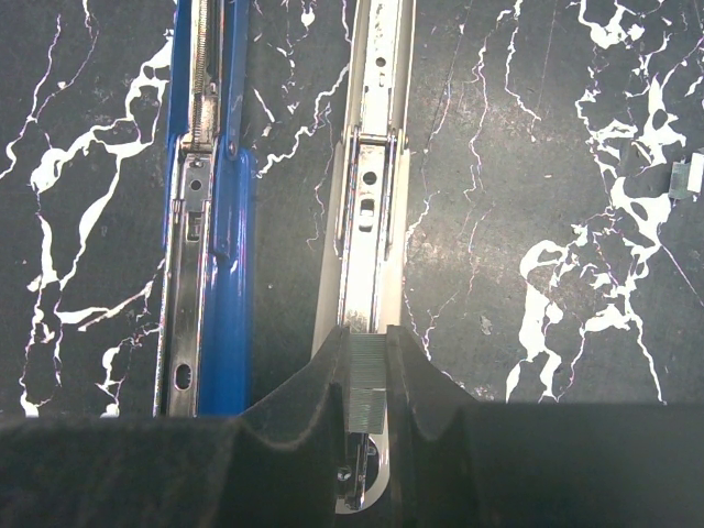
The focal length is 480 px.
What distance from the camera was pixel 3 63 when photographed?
218 millimetres

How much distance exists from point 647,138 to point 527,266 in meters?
0.080

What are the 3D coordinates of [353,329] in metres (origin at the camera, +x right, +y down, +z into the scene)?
(0.001, 0.024, 0.173)

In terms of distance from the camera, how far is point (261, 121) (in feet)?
0.693

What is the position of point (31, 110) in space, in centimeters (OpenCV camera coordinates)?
(-14.0, -6.7, 21.5)

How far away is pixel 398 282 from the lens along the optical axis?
201 millimetres

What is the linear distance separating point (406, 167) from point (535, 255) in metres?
0.067

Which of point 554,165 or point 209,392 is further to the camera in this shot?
point 554,165

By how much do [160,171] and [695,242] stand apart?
9.28 inches

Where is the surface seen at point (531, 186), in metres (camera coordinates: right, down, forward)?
(0.079, -0.034, 0.204)

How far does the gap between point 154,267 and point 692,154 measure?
0.233m

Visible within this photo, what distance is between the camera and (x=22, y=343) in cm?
20.7

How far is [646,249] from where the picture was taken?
0.200 meters

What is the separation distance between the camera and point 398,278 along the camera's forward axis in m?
0.201

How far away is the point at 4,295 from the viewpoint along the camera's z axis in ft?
0.684

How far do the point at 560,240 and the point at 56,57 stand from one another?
9.28 inches

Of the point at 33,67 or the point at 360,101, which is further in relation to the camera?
the point at 33,67

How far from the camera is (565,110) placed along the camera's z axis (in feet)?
0.678

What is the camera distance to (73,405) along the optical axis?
203mm

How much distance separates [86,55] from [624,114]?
0.241 meters

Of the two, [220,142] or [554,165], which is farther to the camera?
[554,165]
